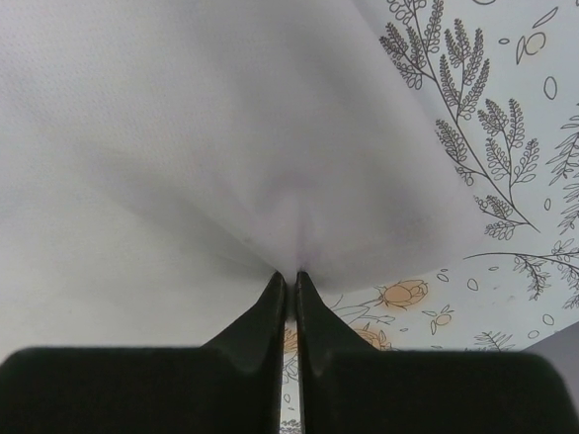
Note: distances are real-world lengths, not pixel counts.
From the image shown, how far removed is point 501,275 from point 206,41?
148 millimetres

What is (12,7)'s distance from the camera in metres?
0.093

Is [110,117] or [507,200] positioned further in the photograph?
[507,200]

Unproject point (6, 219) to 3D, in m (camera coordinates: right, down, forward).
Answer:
(-0.092, 0.001, 0.126)

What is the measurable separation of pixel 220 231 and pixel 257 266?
0.021 meters

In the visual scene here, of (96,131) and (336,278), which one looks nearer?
(96,131)

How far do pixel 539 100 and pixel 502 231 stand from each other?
53 mm

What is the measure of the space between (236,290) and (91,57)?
0.306 feet

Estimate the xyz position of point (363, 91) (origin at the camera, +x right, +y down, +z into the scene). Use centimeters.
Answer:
(2.1, -3.6, 11.3)

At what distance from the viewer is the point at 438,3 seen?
0.337 ft

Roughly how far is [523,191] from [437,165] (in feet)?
0.127

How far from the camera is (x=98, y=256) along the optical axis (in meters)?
0.138

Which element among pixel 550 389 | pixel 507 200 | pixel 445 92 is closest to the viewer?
pixel 550 389

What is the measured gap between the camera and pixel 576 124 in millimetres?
127

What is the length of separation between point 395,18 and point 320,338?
0.085 metres

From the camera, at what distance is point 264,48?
10.5cm

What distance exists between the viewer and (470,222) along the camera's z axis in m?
0.147

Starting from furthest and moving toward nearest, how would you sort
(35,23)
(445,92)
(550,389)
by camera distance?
1. (445,92)
2. (35,23)
3. (550,389)

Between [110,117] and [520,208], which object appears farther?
[520,208]

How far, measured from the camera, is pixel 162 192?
4.92 inches

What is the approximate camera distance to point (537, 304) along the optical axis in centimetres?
18.0

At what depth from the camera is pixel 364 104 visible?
0.115 meters

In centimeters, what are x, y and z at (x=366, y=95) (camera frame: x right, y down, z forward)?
(2.2, -3.5, 11.4)
